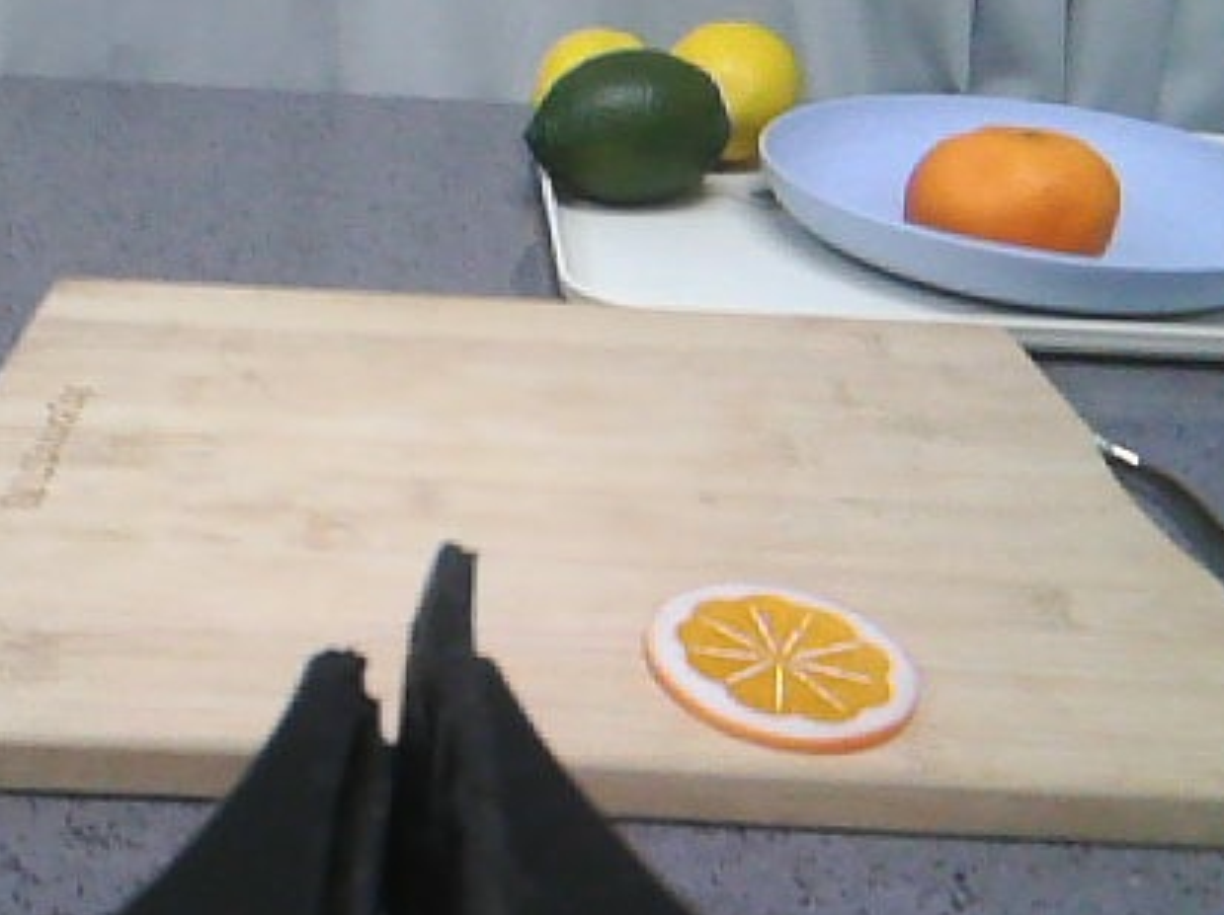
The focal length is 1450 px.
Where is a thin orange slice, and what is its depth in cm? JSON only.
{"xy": [786, 670], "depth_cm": 31.9}
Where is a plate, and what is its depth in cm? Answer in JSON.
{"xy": [1216, 229], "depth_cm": 62.0}
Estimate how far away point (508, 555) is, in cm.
36.1
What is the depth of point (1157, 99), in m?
0.811
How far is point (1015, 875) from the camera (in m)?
0.296
